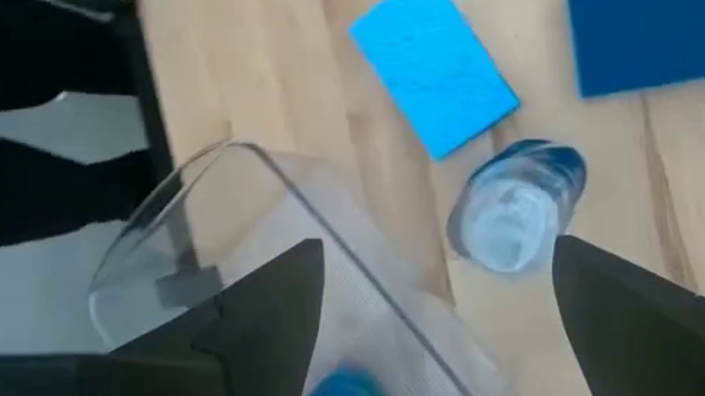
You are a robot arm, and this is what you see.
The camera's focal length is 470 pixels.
Q: how much further forward from the jaw tips to the bottle at x=514, y=204
A: 3.7 cm
Q: In image terms, is the bottle at x=514, y=204 left of the end effector?
A: No
